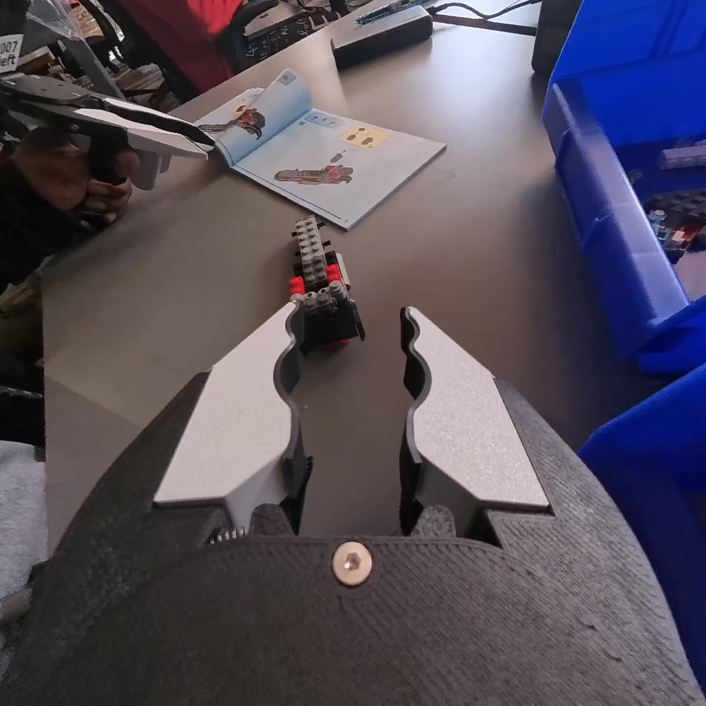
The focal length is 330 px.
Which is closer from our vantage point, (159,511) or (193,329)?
(159,511)

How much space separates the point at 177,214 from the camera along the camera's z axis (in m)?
0.33

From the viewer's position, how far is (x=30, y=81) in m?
0.28

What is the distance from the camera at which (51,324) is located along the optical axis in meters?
0.29

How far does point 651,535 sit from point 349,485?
0.365ft

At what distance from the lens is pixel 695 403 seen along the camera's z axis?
0.08m

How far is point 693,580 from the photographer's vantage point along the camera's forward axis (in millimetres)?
84

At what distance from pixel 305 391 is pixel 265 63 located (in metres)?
0.59

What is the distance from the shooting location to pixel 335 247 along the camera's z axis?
9.93 inches

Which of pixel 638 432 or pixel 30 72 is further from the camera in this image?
pixel 30 72

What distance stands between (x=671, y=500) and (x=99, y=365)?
1.056 feet

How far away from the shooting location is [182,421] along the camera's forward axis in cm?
7.9

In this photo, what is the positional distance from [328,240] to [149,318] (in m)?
0.16

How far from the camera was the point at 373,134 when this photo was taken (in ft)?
1.04

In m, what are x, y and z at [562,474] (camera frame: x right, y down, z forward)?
(0.044, 0.025, 0.070)

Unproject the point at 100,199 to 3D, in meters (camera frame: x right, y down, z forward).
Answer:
(-0.265, -0.162, 0.337)

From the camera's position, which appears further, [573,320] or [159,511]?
[573,320]

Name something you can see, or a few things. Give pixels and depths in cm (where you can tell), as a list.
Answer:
- model (321, 285)
- booklet (330, 158): 31.6 cm
